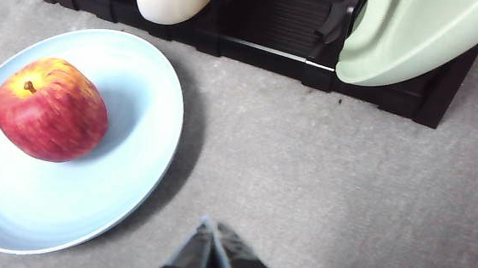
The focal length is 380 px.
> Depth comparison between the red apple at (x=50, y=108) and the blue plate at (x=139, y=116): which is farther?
the blue plate
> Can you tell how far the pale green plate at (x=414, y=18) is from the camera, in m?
0.266 metres
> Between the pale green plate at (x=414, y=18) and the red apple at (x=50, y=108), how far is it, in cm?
25.5 centimetres
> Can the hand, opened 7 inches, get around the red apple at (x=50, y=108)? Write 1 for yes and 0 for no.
1
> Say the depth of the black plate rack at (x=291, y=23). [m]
0.335 metres
